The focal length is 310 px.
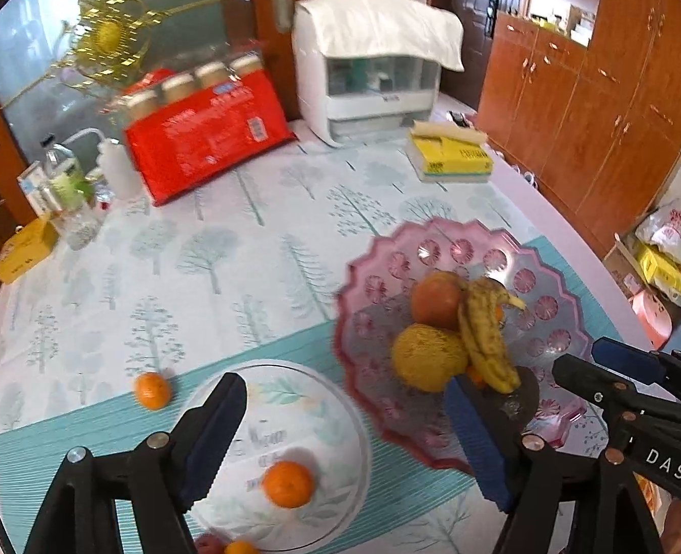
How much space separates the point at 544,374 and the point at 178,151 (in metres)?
0.60

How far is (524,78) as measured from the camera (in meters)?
1.43

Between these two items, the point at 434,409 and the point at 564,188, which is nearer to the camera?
the point at 434,409

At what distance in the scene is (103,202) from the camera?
498 mm

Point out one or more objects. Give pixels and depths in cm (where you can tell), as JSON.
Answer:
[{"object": "yellow round fruit", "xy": [428, 356], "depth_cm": 25.0}, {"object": "yellow tissue pack", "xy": [451, 159], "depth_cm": 47.2}, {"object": "white appliance", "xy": [374, 80], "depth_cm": 48.1}, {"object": "pink scalloped plate", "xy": [451, 230], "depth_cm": 35.2}, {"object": "reddish fruit", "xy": [438, 301], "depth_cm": 29.7}, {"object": "clear glass plate", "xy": [293, 410]}]

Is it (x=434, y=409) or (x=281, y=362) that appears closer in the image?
(x=434, y=409)

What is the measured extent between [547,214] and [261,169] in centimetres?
52.8

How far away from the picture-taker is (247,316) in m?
0.35

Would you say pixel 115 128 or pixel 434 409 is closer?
pixel 434 409

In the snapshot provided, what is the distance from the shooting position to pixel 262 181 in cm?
50.9

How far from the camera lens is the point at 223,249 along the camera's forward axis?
41.6 cm

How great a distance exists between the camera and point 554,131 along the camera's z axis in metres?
1.42

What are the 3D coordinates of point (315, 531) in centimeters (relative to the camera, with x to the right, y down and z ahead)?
(-2.4, 23.0, 21.3)

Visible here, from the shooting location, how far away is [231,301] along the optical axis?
0.36 m

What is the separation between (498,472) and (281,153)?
1.956 feet

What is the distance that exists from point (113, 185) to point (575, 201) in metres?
2.12

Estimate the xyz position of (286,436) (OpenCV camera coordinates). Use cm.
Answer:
(-5.3, 15.4, 27.1)

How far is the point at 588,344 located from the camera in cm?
24.8
